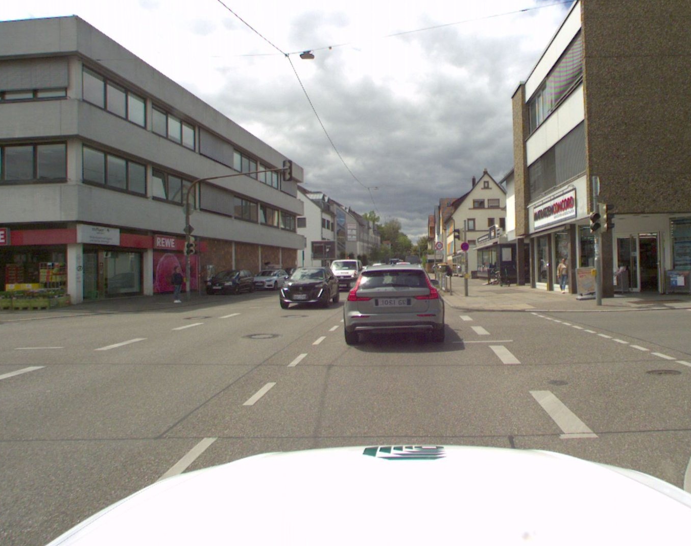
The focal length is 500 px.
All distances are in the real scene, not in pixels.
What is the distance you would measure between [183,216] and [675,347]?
27.7 meters

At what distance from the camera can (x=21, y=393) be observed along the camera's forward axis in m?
6.55

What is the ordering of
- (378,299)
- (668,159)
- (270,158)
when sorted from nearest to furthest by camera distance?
(378,299), (668,159), (270,158)

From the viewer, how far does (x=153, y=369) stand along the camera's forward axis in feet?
25.0

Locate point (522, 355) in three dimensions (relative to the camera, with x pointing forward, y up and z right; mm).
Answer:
(7520, -1262, 2789)

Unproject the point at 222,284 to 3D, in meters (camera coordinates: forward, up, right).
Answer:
(29.42, -0.59, -6.88)

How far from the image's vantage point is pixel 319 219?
80.6 m

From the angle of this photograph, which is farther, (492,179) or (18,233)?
(492,179)

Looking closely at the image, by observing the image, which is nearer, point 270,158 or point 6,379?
point 6,379

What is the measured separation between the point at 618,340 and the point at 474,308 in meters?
8.15

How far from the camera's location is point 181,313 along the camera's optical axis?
1853 centimetres

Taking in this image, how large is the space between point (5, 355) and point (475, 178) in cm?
6893

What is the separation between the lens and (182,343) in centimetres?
1017

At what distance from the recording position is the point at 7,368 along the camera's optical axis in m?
8.44

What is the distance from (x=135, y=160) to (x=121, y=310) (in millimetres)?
10175

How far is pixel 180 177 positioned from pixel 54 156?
672cm

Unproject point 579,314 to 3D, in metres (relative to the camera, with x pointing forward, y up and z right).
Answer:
(12.53, -1.09, 6.22)

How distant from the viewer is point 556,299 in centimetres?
1728

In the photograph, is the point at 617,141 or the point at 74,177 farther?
the point at 74,177

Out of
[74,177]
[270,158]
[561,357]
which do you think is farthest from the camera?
[270,158]

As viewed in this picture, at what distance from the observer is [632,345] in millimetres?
7647

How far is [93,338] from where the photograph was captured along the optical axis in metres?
11.7

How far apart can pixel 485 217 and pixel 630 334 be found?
5780cm
